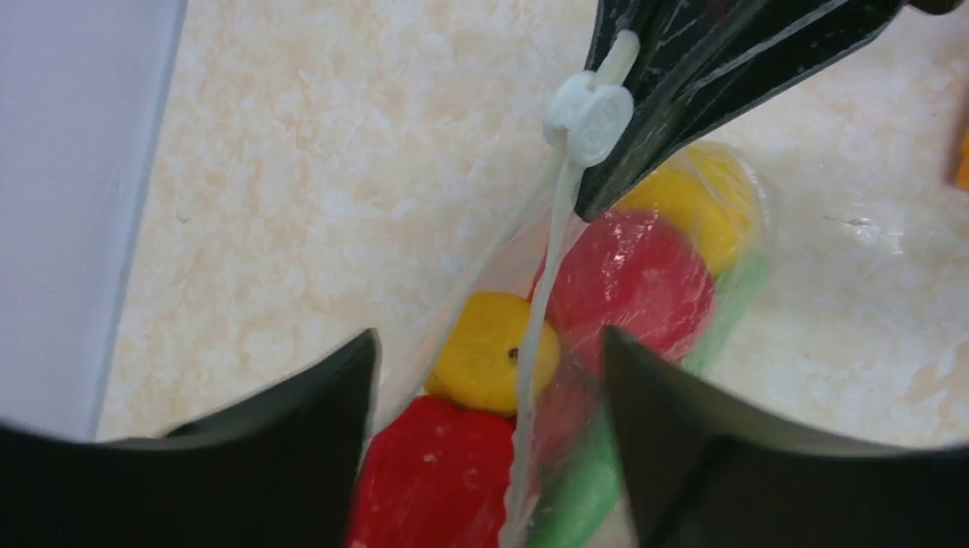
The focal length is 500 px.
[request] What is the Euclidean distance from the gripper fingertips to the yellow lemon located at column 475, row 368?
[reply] 60 millimeters
